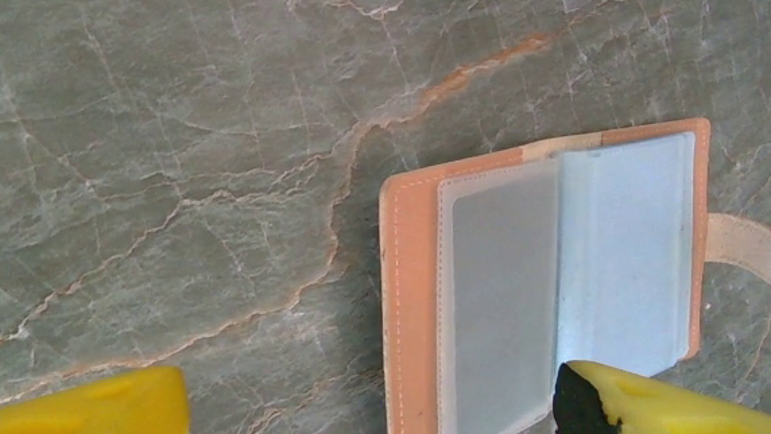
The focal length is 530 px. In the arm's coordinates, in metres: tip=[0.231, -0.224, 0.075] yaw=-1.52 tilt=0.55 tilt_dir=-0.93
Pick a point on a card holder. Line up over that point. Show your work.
Card holder: pixel (538, 255)
Going straight down, the gripper lands at: (268, 287)
Error right in the image ≈ 0.086 m
Error up in the image ≈ 0.002 m
Image right, in the arm's axes = (cos(yaw), sin(yaw)) = (cos(-1.52), sin(-1.52)) = (0.051, -0.999)
Image up, in the arm's axes = (-sin(yaw), cos(yaw)) = (0.999, 0.051)
Move = error right × image right + error up × image up = 0.086 × (0.051, -0.999) + 0.002 × (0.999, 0.051) = (0.006, -0.086) m
Goal = tip + move = (0.231, -0.224) + (0.006, -0.086) = (0.237, -0.310) m
Distance to move = √(0.006² + (-0.086)²) = 0.086 m
Lined up to begin with (within 0.02 m)? 0.086 ≥ 0.02, so no
